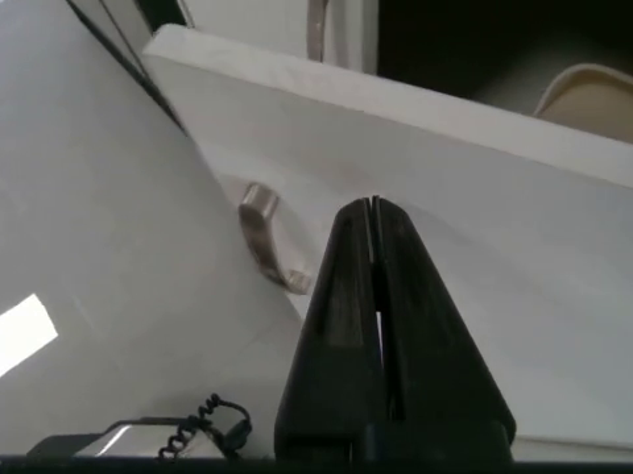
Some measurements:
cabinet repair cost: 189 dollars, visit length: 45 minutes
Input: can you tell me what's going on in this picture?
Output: a black two-fingered gripper points toward a white panel with a curved metal handle, with a pale grey floor on the left and a coiled black cord at the bottom.
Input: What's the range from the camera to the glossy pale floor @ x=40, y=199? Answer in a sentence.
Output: From the viewpoint of this photo, the glossy pale floor @ x=40, y=199 is 1192mm away.
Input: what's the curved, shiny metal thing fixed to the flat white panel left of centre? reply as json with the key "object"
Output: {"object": "handle"}
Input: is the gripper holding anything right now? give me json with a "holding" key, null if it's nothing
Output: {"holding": null}
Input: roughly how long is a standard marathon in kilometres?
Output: about 42 kilometres
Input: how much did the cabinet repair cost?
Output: the cabinet repair cost 189 dollars.
